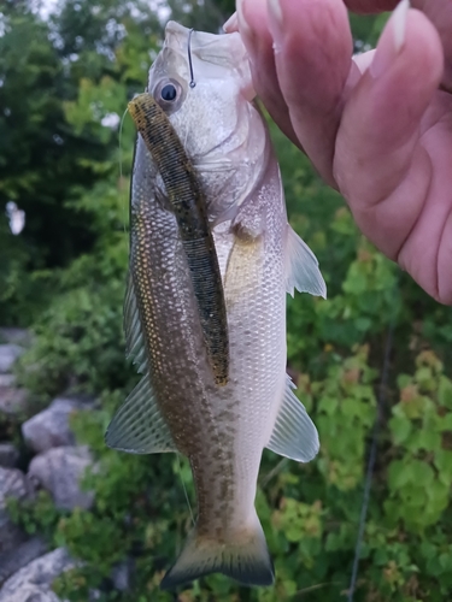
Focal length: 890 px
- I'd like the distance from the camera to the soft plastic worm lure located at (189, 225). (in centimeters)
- 31.4 centimeters from the camera.
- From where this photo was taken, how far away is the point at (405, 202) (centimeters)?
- Roughly 31.7 centimeters.
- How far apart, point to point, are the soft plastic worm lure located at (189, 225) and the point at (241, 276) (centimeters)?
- approx 2.9 centimeters
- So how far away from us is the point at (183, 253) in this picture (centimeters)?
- Roughly 32.3 centimeters.
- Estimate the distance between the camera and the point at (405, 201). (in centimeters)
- I'd say 31.7 centimeters.
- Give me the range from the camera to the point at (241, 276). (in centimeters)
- The point at (241, 276) sits about 32.9 centimeters away.
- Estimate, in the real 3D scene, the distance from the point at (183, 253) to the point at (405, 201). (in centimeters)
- roughly 8.2 centimeters
